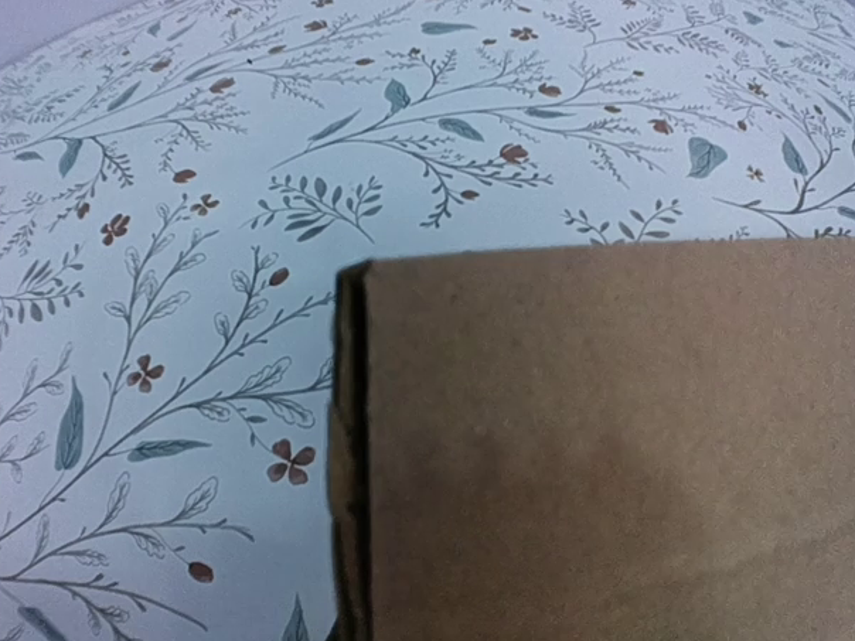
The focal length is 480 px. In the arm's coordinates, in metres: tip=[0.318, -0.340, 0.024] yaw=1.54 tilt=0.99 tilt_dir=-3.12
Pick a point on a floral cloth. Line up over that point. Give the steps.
Floral cloth: at (174, 173)
Where the gripper would land: (412, 560)
Offset right in the image ≈ -0.109 m
Offset up in the image ≈ 0.153 m
Image right, in the arm's axes = (cos(yaw), sin(yaw)) = (cos(1.54), sin(1.54)) = (0.031, 1.000)
Image up, in the arm's axes = (-sin(yaw), cos(yaw)) = (-1.000, 0.031)
Move = offset right * image right + offset up * image up = -0.109 * (0.031, 1.000) + 0.153 * (-1.000, 0.031) = (-0.156, -0.104) m
Target = tip + move = (0.318, -0.340) + (-0.156, -0.104) = (0.162, -0.444) m
Length of the move = sqrt((-0.156)^2 + (-0.104)^2) = 0.187 m
Lined up before the move (within 0.02 m)? 0.187 >= 0.02, so no
